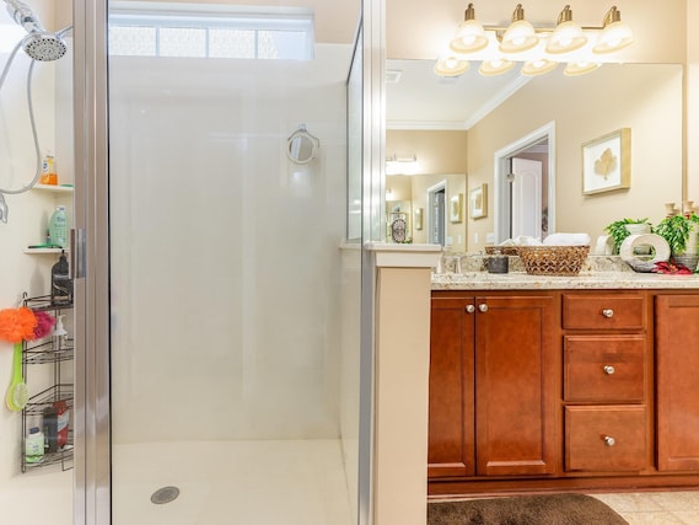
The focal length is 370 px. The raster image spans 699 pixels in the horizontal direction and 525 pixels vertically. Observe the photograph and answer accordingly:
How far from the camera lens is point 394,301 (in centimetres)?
108

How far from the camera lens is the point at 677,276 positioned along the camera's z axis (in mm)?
1761

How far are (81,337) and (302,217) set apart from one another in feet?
3.33

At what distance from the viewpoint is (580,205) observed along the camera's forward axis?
6.81ft

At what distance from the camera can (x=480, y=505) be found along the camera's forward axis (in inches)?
56.9

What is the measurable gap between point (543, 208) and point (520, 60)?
0.81 m

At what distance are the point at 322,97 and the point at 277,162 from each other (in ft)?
1.23

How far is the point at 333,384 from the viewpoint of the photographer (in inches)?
68.5

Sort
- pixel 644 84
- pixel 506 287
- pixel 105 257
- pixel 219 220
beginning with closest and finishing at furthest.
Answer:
1. pixel 105 257
2. pixel 506 287
3. pixel 219 220
4. pixel 644 84

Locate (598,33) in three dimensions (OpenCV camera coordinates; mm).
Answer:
(1350, -1241, 2053)

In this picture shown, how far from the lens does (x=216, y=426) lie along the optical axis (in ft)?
5.81

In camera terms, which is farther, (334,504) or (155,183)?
(155,183)

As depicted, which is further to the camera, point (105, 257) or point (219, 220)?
point (219, 220)

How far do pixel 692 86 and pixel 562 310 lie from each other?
167 centimetres

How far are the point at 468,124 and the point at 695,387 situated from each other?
155 centimetres

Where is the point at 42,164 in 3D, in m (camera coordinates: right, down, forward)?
(-1.31, -0.42, 1.52)

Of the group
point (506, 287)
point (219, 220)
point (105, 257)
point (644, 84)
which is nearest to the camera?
point (105, 257)

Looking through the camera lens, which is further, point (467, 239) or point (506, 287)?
point (467, 239)

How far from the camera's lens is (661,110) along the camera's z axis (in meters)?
2.11

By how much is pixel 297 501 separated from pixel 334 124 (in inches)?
64.1

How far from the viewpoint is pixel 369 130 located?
61.4 inches

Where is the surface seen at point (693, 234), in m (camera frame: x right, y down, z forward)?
(1.75, -0.14, 1.95)

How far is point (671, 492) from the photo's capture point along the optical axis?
5.21ft
